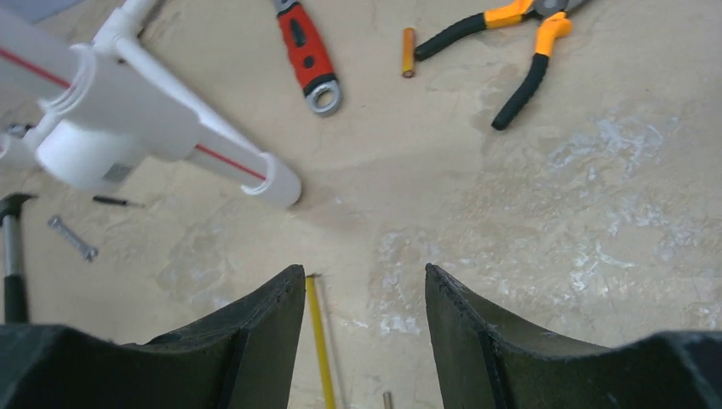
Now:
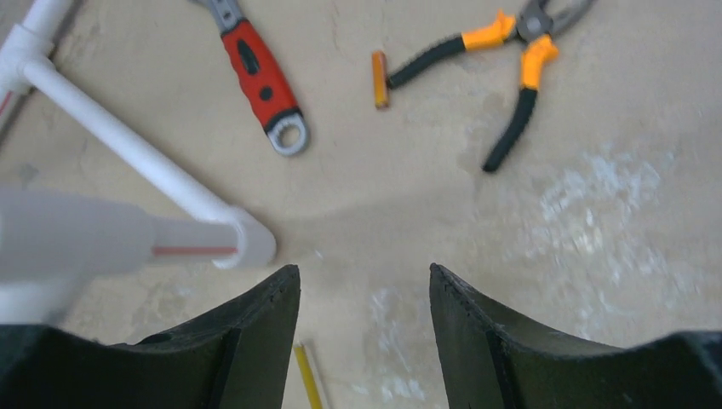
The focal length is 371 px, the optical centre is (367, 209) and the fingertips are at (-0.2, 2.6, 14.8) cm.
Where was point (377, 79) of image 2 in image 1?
[406, 52]
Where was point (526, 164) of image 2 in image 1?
[535, 125]
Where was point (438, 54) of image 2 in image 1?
[462, 29]
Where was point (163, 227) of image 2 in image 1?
[207, 133]
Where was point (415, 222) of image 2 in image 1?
[428, 174]
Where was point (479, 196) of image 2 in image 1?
[489, 152]
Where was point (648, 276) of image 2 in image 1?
[645, 228]
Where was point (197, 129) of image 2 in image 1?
[248, 93]
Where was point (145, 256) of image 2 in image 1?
[192, 147]
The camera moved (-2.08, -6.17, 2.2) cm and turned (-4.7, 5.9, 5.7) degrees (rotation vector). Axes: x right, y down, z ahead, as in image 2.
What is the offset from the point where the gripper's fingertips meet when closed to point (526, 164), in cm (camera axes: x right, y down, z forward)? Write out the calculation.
Same point in image 1: (535, 125)
Lens distortion: small
Corrected for the turn = (535, 125) rotated by (4.7, -5.9, -5.7) degrees = (484, 82)
Shift in y = 82 - 164 = -82 px
Pixels from centre = 82 - 209 = -127 px
Depth = (focal length * move down - pixels from centre * move ahead) / shift = (371 * (-6.17) - (-127) * 2.2) / (-82) = (-2289.07 - (-279.4)) / (-82) = -2009.67 / (-82) = 24.5 cm
Right of the camera = (x - centre x) * depth / focal length = (526 - 367) * 24.5 / 371 = 10.5 cm
Down from the camera = (y - centre y) * depth / focal length = (164 - 209) * 24.5 / 371 = -3.0 cm
Offset = (right, down, depth) - fingertips = (10.5, -3.0, 24.5) - (-0.2, 2.6, 14.8) = (10.7, -5.6, 9.7) cm
If I closed now, would that point be between the fingertips? no
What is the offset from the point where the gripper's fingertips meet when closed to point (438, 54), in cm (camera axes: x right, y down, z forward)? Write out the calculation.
Same point in image 1: (462, 29)
Lens distortion: small
Corrected for the turn = (462, 29) rotated by (4.7, -5.9, -5.7) degrees = (405, -13)
Shift in y = -13 - 54 = -67 px
Pixels from centre = -13 - 209 = -222 px
Depth = (focal length * move down - pixels from centre * move ahead) / shift = (371 * (-6.17) - (-222) * 2.2) / (-67) = (-2289.07 - (-488.4)) / (-67) = -1800.67 / (-67) = 26.9 cm
Right of the camera = (x - centre x) * depth / focal length = (438 - 367) * 26.9 / 371 = 5.1 cm
Down from the camera = (y - centre y) * depth / focal length = (54 - 209) * 26.9 / 371 = -11.2 cm
Offset = (right, down, depth) - fingertips = (5.1, -11.2, 26.9) - (-0.2, 2.6, 14.8) = (5.3, -13.8, 12.1) cm
If I closed now, would that point be between the fingertips? no
